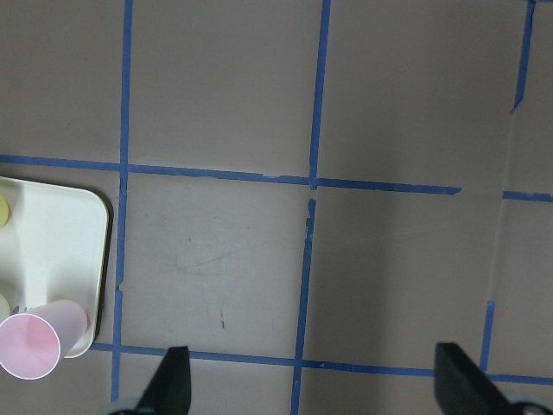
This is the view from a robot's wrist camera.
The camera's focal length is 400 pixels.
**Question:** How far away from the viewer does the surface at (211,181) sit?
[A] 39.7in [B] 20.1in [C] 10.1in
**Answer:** B

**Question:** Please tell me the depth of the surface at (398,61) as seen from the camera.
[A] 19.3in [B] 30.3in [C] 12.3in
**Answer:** A

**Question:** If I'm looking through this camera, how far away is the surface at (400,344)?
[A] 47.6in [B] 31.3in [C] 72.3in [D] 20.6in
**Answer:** D

